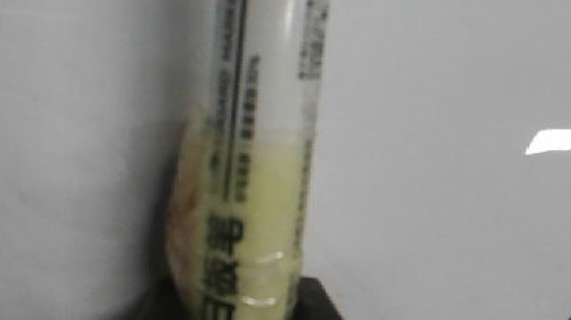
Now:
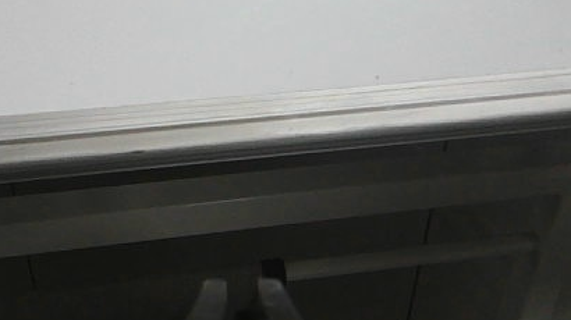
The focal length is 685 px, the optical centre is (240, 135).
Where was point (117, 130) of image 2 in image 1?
out of view
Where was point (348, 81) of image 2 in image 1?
out of view
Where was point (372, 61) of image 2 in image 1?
out of view
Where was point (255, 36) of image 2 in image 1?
out of view
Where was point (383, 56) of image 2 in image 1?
out of view
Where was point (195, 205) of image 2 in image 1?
out of view
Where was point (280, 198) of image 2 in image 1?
out of view
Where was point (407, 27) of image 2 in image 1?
out of view
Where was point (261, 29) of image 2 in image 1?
out of view
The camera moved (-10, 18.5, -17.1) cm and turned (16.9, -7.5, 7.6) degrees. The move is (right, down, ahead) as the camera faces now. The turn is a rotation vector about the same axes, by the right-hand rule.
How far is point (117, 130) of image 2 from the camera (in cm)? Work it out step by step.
Match in image 1: out of view, so can't triangulate
Depth ≈ 23.5 cm
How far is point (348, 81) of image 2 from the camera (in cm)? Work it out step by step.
Match in image 1: out of view, so can't triangulate
Depth ≈ 25.3 cm
